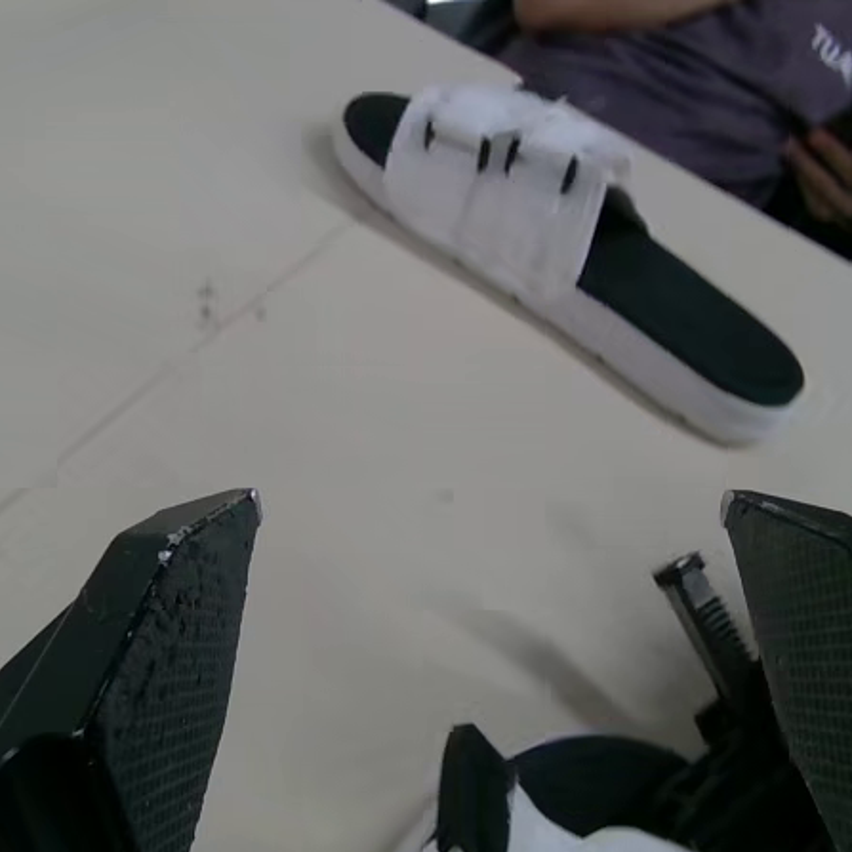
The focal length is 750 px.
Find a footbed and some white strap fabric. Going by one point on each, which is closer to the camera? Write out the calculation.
Footbed: pixel (633, 275), depth ≈ 36.9 cm
White strap fabric: pixel (502, 176), depth ≈ 33.4 cm
Depths: 33.4 < 36.9
Closer to the camera: white strap fabric
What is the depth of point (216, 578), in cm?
8.7
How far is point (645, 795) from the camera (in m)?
0.193
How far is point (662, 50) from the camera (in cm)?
83.5
